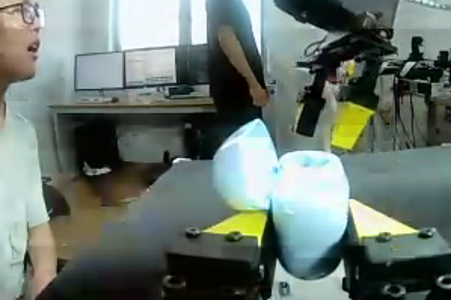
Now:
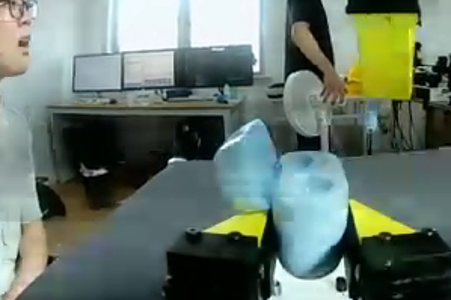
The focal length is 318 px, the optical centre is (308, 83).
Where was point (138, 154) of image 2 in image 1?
[141, 152]
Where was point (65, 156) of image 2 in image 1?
[68, 155]
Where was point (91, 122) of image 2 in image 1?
[93, 121]
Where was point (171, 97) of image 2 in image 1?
[173, 94]
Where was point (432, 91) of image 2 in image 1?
[433, 85]
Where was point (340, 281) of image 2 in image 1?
[344, 280]
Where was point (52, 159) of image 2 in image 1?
[55, 158]
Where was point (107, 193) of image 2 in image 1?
[110, 191]
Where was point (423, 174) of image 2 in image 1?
[424, 171]
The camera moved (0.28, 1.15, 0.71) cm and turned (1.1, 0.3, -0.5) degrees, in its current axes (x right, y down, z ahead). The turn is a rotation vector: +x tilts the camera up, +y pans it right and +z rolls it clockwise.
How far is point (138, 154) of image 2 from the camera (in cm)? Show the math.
Match in image 1: (141, 152)
Lens distortion: too large to triangulate
Estimated depth ≈ 260.9 cm
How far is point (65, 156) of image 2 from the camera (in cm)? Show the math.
Match in image 1: (68, 155)
Lens distortion: too large to triangulate
Estimated depth ≈ 212.9 cm
